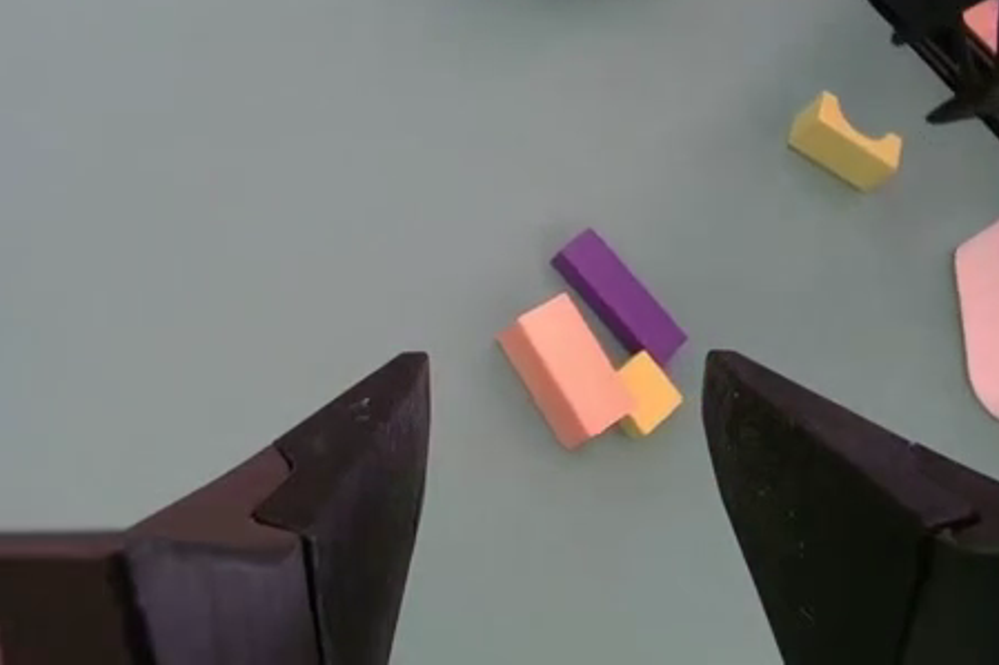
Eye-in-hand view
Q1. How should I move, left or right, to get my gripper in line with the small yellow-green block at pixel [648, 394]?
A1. right

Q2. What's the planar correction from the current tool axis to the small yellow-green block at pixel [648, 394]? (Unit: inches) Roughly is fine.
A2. right 2, down 5

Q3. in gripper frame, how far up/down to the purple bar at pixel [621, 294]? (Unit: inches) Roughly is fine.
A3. down 3

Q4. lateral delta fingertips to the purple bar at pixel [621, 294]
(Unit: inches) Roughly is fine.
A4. right 2

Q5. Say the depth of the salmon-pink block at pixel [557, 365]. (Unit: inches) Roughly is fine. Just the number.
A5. 12

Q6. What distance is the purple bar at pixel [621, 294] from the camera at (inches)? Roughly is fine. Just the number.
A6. 14

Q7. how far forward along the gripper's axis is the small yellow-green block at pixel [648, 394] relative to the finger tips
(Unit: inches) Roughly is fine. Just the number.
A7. 8

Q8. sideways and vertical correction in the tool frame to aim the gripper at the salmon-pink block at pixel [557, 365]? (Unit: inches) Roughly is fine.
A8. right 1, down 4

